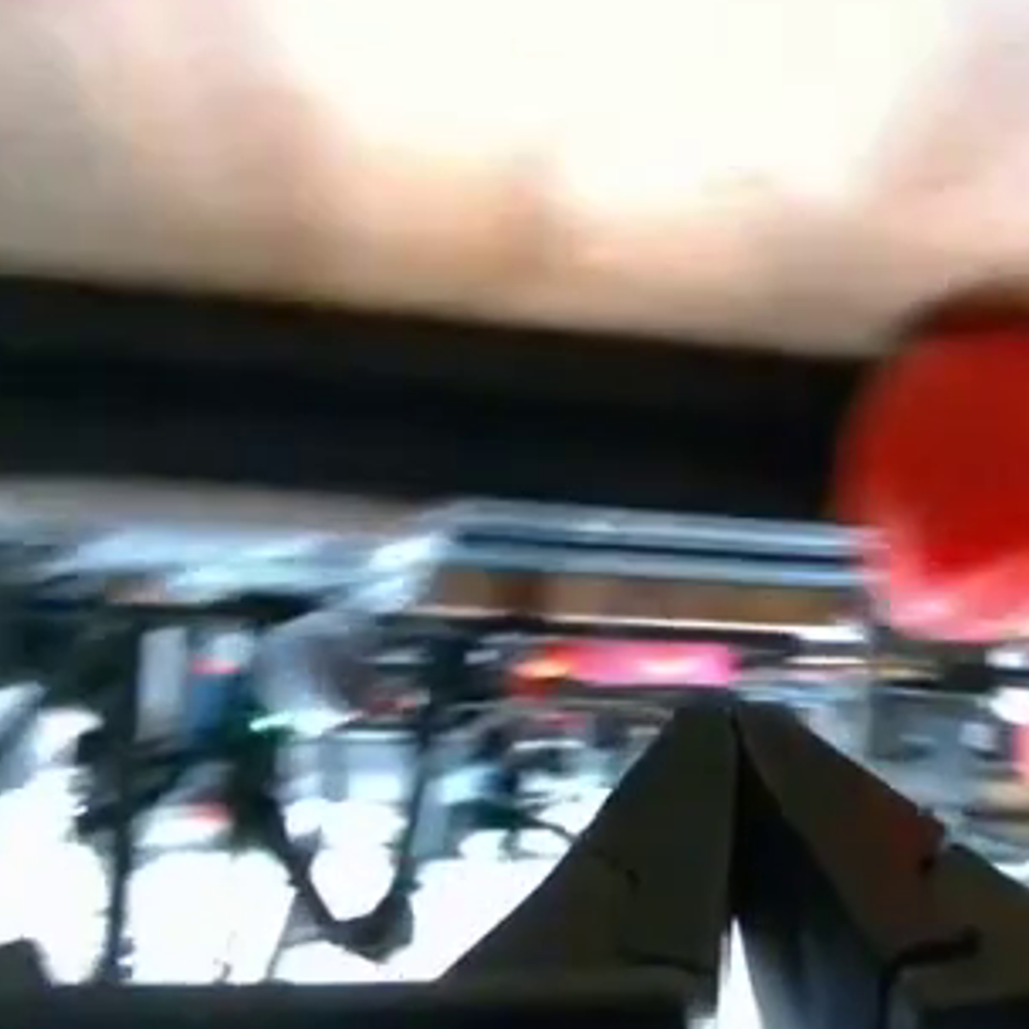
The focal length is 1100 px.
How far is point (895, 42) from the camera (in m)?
0.067
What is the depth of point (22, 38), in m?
0.070
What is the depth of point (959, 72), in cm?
7.1
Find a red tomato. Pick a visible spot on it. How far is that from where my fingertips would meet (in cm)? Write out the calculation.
Where the fingertips would meet: at (746, 749), depth ≈ 10.9 cm
Red tomato: at (1020, 462), depth ≈ 11.2 cm
Ahead = object depth − fingertip depth = 11.2 − 10.9 = 0.3 cm
Right of the fingertips ≈ 2.8 cm
Down from the fingertips ≈ -2.9 cm
Total distance = √(ahead² + right² + down²) = √(0.3² + 2.8² + (-2.9)²) = 4.0 cm
